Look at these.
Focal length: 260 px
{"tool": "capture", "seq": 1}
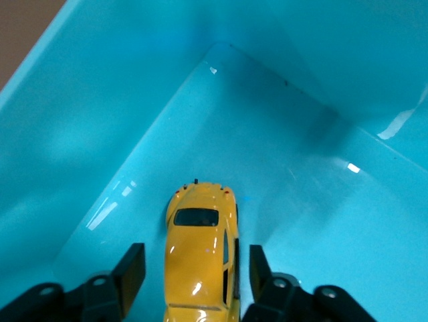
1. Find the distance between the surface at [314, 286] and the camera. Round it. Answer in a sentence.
Along the camera's viewing axis, the surface at [314, 286] is 6 inches out.
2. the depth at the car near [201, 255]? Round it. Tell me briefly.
The car near [201, 255] sits 6 inches from the camera.
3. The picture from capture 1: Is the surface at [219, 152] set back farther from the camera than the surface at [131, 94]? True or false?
True
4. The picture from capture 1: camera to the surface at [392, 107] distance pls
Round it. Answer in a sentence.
From the lens, the surface at [392, 107] is about 5 inches away.
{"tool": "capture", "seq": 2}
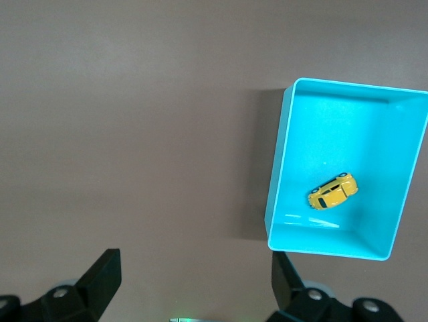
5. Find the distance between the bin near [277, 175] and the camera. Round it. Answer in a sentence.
The camera sees the bin near [277, 175] at a depth of 18 inches.
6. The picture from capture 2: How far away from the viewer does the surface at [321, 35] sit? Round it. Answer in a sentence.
The estimated depth of the surface at [321, 35] from the camera is 20 inches.
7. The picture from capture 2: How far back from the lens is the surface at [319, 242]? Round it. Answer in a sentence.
The distance from the camera to the surface at [319, 242] comes out to 21 inches.
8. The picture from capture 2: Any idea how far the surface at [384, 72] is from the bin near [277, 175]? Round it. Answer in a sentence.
The surface at [384, 72] and the bin near [277, 175] are 12 inches apart.
